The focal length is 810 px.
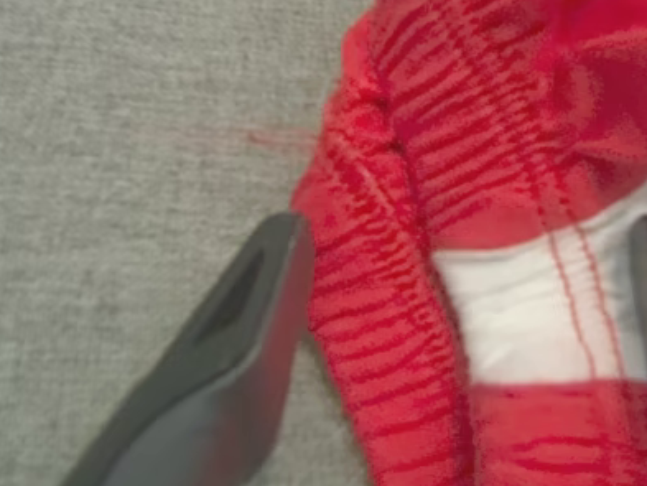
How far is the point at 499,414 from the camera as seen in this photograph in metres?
0.09

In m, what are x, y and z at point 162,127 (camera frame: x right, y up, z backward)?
(-0.023, 0.017, -0.123)

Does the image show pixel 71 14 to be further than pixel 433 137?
Yes

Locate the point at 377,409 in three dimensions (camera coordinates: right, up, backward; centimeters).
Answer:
(0.7, -2.1, -10.1)

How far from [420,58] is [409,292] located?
0.03 metres

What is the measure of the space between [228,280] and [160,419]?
0.84 inches

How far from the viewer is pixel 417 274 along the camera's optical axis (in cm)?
10.5

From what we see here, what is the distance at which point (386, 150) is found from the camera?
0.11 meters

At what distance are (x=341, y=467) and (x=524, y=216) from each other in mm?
38

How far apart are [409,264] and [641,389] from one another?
0.108 feet

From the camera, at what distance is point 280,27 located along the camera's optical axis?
13.9 cm

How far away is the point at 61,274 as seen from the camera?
10.8cm

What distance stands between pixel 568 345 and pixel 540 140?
2.6cm

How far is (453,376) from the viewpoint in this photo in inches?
3.93

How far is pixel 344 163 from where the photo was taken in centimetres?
11.2

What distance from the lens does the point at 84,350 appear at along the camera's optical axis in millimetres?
103

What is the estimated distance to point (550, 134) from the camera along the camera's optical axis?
0.322 ft

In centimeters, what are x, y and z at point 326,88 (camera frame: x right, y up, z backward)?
(0.1, 2.6, -13.4)

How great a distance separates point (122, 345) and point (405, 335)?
3.5 centimetres
